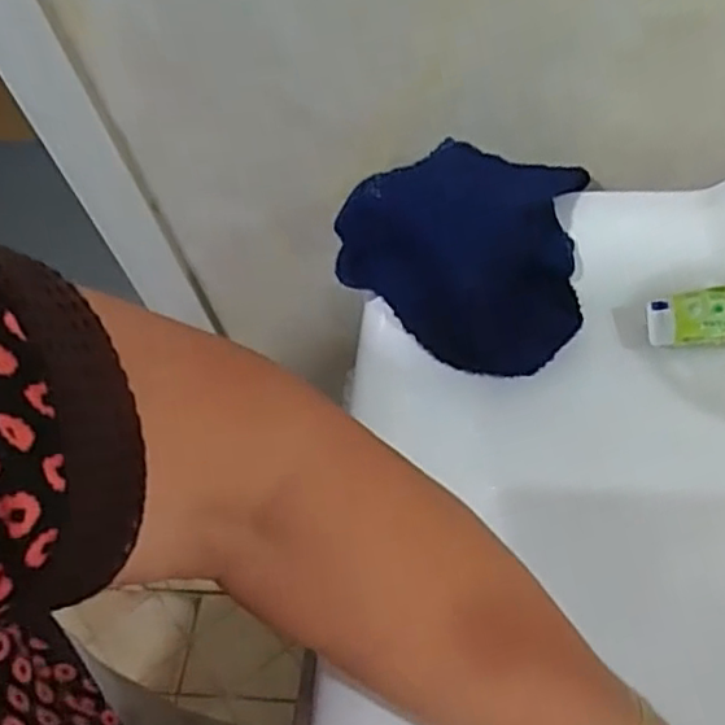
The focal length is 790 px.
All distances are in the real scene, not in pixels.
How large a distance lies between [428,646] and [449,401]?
0.161 m

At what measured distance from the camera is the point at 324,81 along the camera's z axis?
1.548 ft

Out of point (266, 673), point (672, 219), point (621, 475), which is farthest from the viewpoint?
point (266, 673)

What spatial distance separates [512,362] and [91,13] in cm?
28.0

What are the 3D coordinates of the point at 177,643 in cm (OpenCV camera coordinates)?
(-28.6, 45.2, 128.8)

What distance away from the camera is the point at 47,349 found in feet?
0.666

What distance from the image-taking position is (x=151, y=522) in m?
0.219

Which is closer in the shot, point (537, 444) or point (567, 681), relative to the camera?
point (567, 681)

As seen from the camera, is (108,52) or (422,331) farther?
(108,52)

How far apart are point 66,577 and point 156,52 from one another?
339mm

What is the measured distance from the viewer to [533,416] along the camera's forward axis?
1.293ft

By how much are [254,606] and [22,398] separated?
10.2cm

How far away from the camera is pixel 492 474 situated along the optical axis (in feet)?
1.256

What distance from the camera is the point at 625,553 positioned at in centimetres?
36.4

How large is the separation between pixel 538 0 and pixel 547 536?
273 millimetres

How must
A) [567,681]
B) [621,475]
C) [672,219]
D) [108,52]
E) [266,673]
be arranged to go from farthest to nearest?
1. [266,673]
2. [108,52]
3. [672,219]
4. [621,475]
5. [567,681]

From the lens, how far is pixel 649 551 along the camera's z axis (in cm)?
36.2

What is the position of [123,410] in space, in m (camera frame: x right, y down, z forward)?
(-0.058, 0.013, 0.211)

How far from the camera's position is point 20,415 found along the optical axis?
19.4 cm

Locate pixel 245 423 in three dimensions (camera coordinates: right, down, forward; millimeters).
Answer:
(-32, 19, 236)

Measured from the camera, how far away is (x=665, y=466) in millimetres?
367

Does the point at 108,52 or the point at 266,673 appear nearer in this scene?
the point at 108,52

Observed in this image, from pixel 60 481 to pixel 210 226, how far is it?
38.8 centimetres
